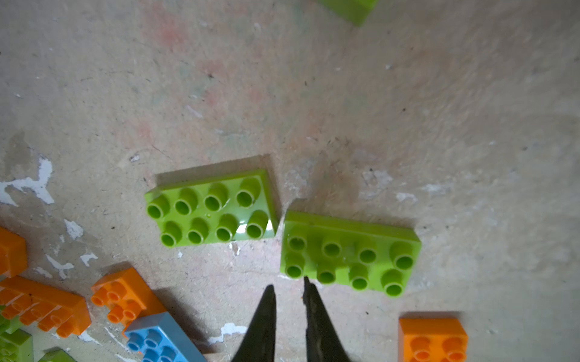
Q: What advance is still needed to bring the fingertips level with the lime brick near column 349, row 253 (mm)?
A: 10
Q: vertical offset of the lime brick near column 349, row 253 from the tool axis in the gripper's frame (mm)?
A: up by 16
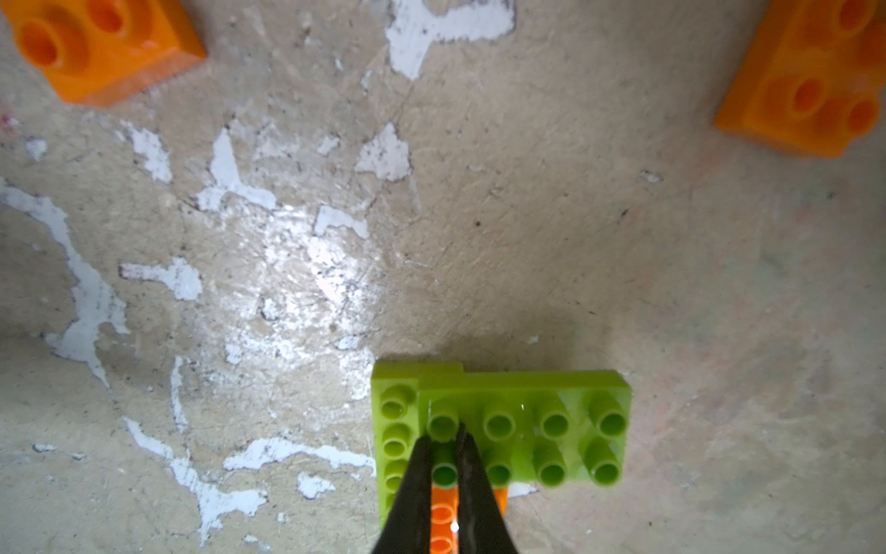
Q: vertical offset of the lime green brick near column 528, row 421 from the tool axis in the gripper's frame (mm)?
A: up by 11
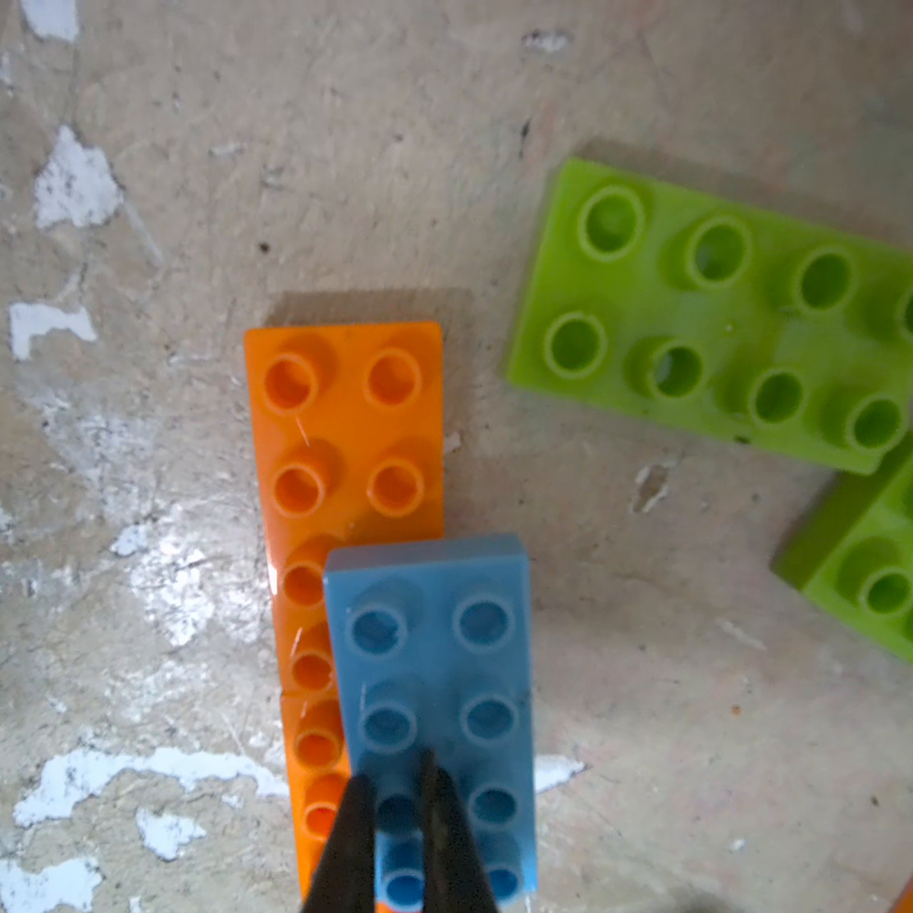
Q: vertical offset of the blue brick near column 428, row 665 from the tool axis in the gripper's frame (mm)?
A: up by 26
